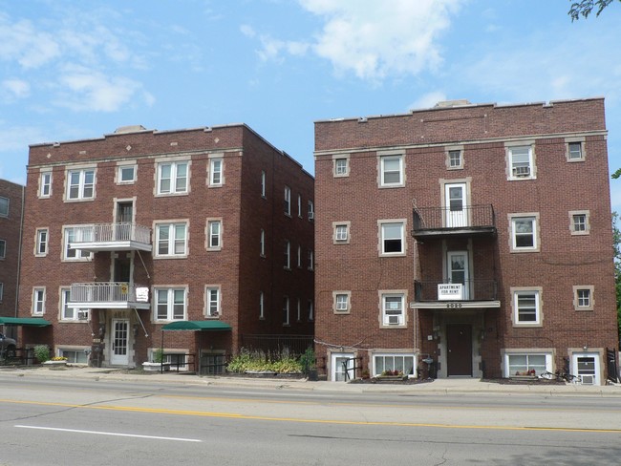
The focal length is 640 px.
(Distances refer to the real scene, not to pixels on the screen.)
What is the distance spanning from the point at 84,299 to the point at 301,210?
563 inches

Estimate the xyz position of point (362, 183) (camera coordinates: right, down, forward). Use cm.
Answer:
(233, -221, 2889)

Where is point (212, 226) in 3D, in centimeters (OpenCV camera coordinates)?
(-481, -31, 3166)

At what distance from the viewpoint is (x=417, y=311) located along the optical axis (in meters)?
27.3

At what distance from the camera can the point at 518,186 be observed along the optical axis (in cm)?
2712

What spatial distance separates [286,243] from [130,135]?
34.6 feet

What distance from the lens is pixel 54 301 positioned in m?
34.0

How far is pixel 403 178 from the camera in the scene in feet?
93.3

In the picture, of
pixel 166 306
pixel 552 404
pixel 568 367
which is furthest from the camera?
pixel 166 306

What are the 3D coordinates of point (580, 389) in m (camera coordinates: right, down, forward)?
(9.17, 5.31, 21.91)

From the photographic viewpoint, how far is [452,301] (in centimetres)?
2559

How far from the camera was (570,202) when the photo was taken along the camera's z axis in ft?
87.0

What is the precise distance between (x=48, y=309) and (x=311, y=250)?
1602 cm

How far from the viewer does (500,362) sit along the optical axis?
86.0 feet

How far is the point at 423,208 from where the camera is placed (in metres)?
27.8

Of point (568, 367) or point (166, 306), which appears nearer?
point (568, 367)

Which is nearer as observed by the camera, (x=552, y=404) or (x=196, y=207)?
(x=552, y=404)

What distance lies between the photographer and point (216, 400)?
56.3 feet

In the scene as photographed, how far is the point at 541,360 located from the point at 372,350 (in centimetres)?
687

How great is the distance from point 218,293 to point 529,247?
1435 centimetres

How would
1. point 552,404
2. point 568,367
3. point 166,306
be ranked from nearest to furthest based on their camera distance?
point 552,404
point 568,367
point 166,306

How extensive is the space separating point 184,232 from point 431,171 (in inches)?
492

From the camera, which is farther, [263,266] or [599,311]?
[263,266]
